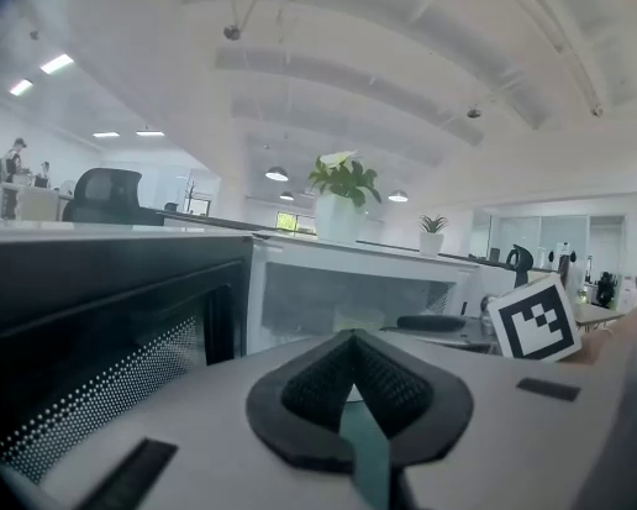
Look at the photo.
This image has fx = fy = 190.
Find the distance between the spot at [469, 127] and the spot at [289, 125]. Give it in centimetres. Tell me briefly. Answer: Measured in 3D, the distance from the spot at [469, 127] to the spot at [289, 125] is 369.8 cm.
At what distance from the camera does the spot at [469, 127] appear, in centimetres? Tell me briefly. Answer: The spot at [469, 127] lies at roughly 225.8 cm from the camera.
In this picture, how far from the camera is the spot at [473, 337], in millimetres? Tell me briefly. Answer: The distance from the camera to the spot at [473, 337] is 134 mm.
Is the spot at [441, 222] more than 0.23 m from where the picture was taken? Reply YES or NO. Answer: YES
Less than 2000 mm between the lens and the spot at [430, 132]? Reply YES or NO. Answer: NO
